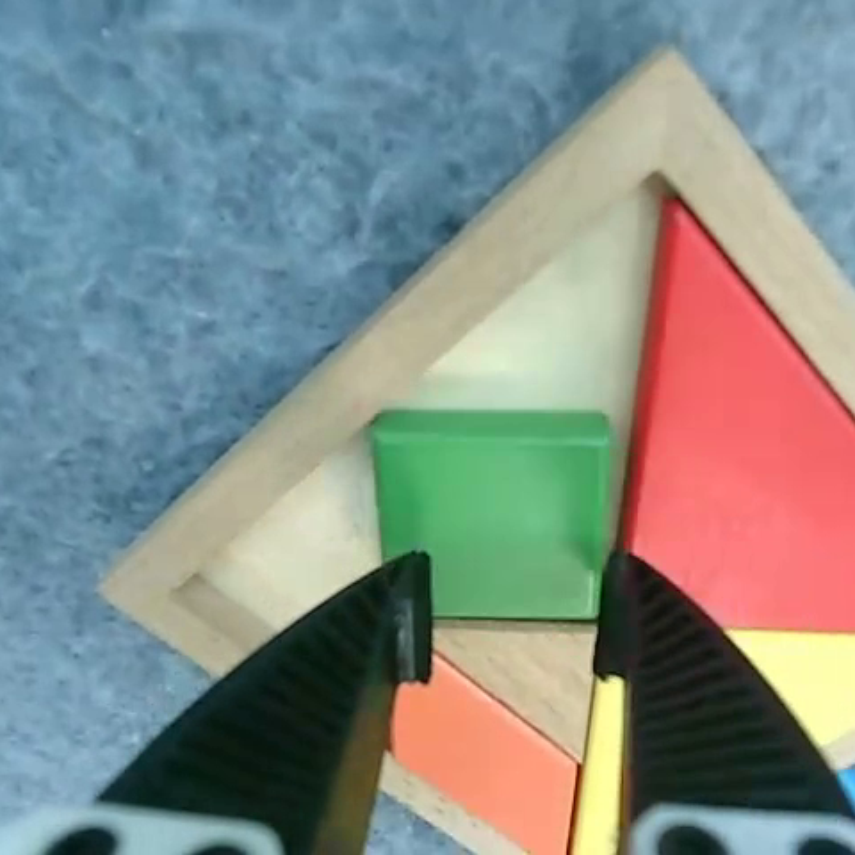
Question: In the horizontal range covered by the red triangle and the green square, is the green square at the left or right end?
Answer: left

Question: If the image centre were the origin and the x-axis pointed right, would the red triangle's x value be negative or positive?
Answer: positive

